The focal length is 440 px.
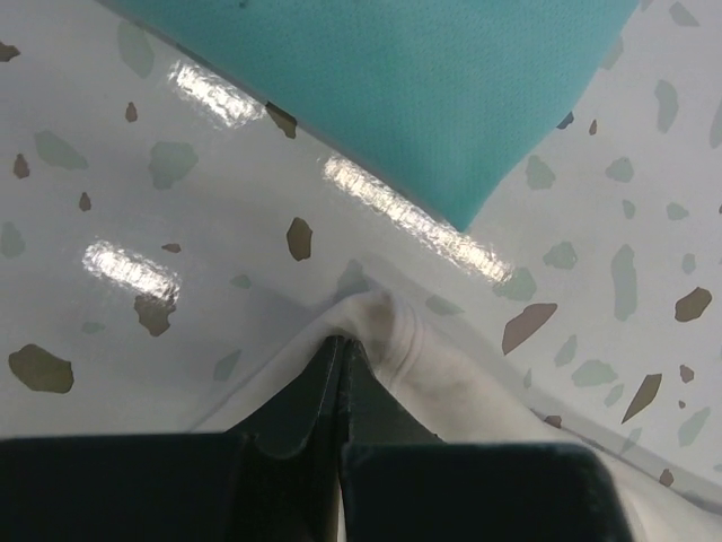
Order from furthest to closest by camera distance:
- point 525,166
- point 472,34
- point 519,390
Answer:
1. point 519,390
2. point 525,166
3. point 472,34

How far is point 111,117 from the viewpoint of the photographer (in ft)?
0.404

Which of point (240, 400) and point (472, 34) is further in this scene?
point (240, 400)

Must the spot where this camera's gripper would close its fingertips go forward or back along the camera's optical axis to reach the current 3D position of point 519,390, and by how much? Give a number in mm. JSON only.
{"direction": "forward", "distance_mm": 29}

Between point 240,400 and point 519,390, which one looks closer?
point 240,400

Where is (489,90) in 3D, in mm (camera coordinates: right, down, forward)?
(32, -49, 116)

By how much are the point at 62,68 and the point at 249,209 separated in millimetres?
61

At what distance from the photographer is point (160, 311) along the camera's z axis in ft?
0.456

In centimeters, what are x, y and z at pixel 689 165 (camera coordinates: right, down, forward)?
(12.5, -4.2, 16.9)

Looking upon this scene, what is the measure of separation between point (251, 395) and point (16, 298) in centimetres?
7.6

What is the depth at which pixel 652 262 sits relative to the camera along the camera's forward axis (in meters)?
0.176

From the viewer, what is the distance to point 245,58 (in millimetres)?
108

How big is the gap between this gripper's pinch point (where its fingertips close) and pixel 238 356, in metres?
0.036

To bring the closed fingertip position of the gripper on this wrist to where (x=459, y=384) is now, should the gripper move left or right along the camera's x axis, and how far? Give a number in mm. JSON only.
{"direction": "right", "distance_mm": 42}

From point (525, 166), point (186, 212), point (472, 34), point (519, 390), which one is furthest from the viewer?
point (519, 390)

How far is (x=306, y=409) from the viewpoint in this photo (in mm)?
86

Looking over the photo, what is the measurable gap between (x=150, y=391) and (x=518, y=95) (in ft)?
0.477

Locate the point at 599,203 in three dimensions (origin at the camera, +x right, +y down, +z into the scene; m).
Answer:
(0.087, -0.027, 0.164)

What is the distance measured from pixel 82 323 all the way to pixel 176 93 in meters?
0.076

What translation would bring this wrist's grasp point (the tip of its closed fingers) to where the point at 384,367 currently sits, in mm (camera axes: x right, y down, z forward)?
(14, 8, 6)

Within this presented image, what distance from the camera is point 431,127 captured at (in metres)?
0.117

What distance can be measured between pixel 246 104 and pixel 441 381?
0.113 meters

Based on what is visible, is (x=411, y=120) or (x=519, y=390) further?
(x=519, y=390)

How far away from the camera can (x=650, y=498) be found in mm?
203

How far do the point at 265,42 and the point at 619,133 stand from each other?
12.9 cm

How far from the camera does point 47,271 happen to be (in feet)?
0.424

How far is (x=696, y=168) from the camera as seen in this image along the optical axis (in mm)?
170
